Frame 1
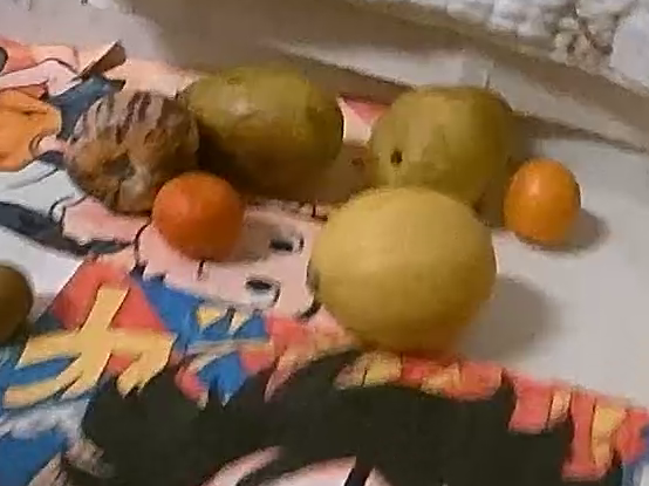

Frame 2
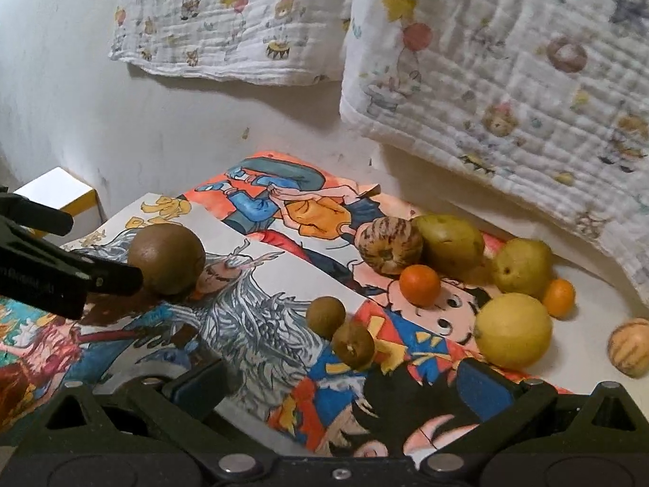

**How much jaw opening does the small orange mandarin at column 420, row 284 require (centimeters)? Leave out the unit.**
3.6

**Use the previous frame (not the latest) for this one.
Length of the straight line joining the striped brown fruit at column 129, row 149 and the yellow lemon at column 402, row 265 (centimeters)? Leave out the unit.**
12.2

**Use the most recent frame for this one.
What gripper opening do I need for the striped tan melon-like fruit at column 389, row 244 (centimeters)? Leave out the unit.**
5.2

